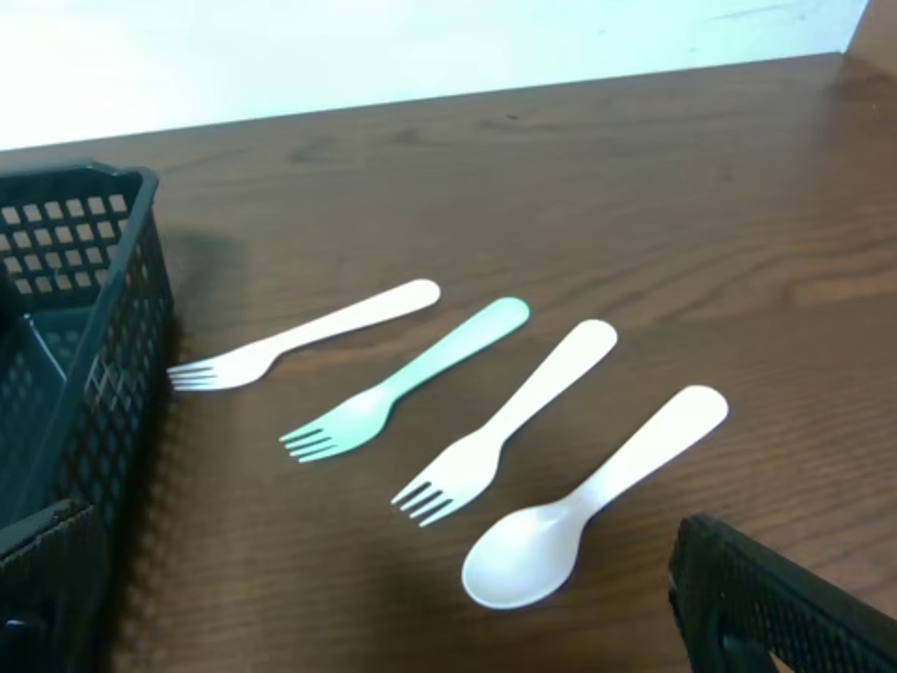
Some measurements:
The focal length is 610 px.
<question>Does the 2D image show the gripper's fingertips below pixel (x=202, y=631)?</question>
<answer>no</answer>
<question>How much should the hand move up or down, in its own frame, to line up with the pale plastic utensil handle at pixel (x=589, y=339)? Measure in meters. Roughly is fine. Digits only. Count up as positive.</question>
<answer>-0.07</answer>
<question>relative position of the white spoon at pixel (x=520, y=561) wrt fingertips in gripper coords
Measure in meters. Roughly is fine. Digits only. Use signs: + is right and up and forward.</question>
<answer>(0.05, -0.11, 0.11)</answer>
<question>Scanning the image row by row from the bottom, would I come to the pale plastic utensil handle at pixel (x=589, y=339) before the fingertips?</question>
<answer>no</answer>
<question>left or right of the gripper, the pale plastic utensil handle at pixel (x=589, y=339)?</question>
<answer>right</answer>
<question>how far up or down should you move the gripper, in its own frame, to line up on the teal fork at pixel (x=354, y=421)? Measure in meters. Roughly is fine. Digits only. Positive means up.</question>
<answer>-0.09</answer>
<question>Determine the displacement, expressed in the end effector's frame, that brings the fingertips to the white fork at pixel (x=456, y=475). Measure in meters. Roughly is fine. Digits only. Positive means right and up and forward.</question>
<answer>(0.03, -0.10, 0.15)</answer>
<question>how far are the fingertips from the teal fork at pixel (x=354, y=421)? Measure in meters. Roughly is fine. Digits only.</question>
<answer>0.20</answer>
